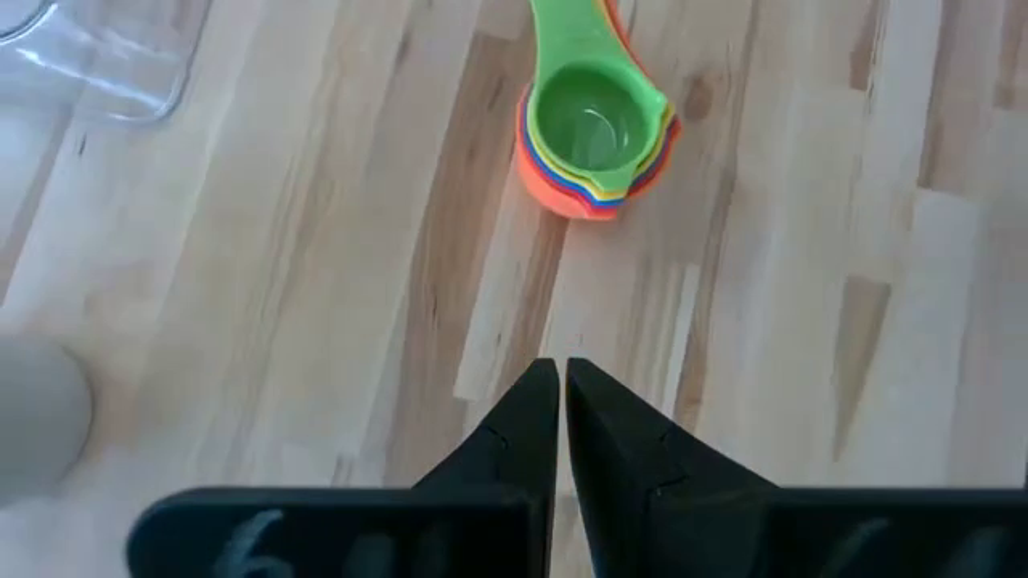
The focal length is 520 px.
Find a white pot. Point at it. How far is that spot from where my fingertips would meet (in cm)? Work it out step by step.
Where the fingertips would meet: pixel (565, 384), depth ≈ 11.0 cm
White pot: pixel (44, 387), depth ≈ 26.3 cm
Ahead = object depth - fingertip depth = 26.3 - 11.0 = 15.3 cm
Right of the fingertips ≈ -25.2 cm
Down from the fingertips ≈ 2.9 cm
Straight-line distance = √(ahead² + right² + down²) = √(15.3² + (-25.2)² + 2.9²) = 29.6 cm
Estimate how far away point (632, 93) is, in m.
0.27
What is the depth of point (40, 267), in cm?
30.4
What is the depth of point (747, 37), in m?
0.35
